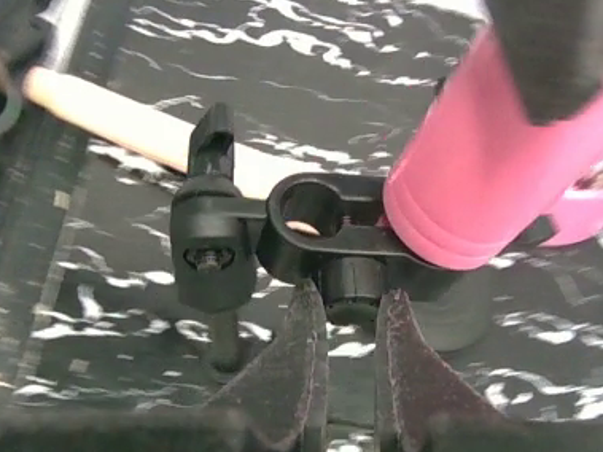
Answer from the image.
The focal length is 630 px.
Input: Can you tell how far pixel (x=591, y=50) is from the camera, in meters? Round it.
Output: 0.07m
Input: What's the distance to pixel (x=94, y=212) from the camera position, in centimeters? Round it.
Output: 43cm
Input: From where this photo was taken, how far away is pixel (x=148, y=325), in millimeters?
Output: 405mm
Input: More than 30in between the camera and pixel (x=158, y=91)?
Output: no
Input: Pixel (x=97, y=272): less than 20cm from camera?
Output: no
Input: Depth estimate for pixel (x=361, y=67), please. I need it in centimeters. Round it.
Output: 56cm
